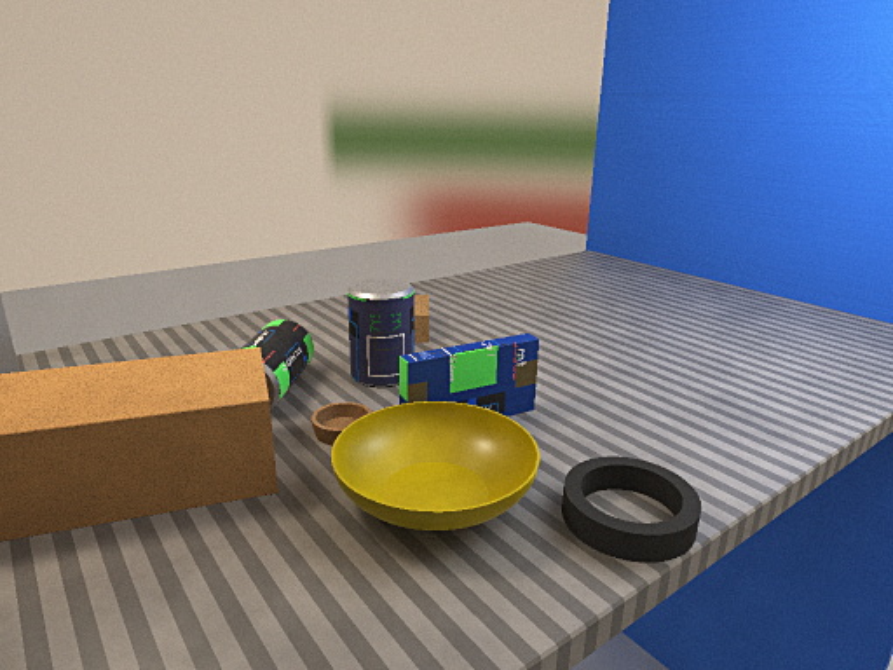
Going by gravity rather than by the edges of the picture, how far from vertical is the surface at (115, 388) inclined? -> 90°.
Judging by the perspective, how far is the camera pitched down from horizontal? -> 21°.
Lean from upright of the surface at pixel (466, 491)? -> 90°.
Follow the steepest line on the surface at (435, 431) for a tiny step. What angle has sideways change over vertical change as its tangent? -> 47°.
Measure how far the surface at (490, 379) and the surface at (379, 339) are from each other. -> 13.8 cm.
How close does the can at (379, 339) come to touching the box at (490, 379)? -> 9.4 cm.
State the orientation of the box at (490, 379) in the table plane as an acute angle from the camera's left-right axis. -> 27°.
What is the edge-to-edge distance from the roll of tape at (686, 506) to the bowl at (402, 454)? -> 2.4 cm.
